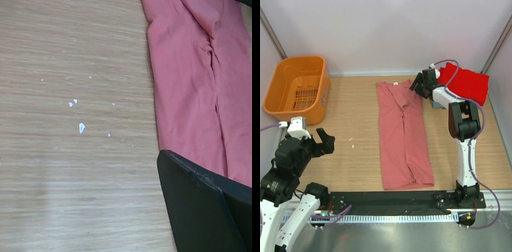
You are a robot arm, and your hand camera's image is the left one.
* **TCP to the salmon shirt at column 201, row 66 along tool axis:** 326 millimetres.
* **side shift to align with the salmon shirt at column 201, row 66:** Right 229 millimetres.
